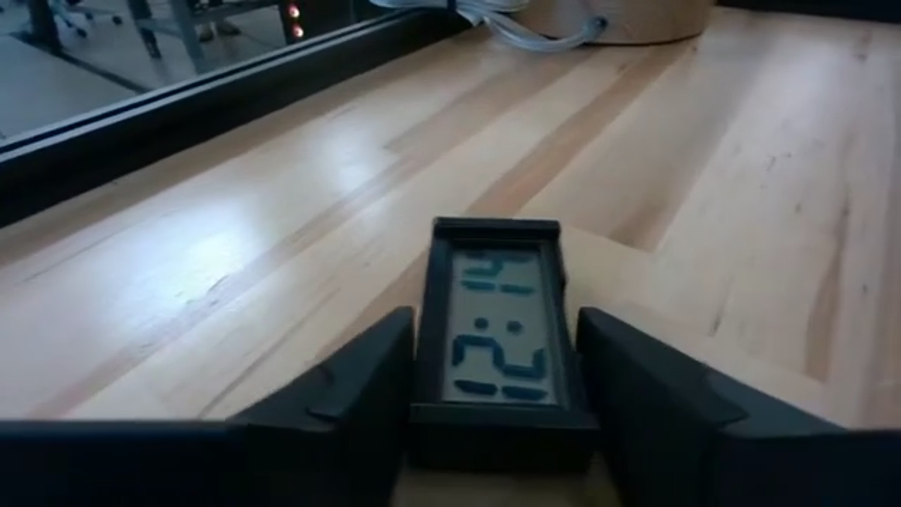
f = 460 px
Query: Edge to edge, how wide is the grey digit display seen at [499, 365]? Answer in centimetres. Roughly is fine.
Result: My estimate is 2 cm.
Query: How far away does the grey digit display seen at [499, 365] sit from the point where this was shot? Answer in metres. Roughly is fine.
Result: 0.09 m or so.
